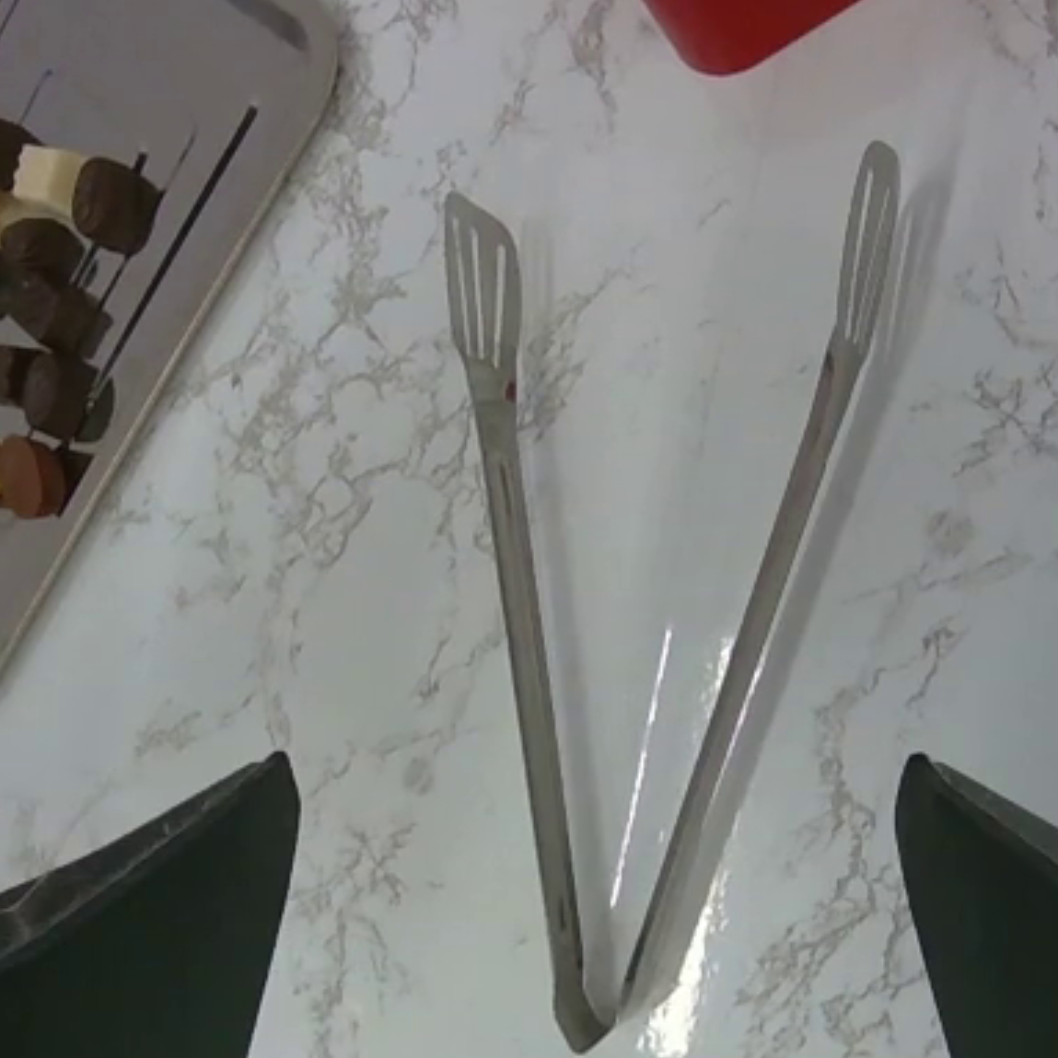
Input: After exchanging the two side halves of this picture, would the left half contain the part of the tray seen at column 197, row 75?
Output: No
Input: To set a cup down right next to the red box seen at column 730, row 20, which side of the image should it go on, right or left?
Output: Right
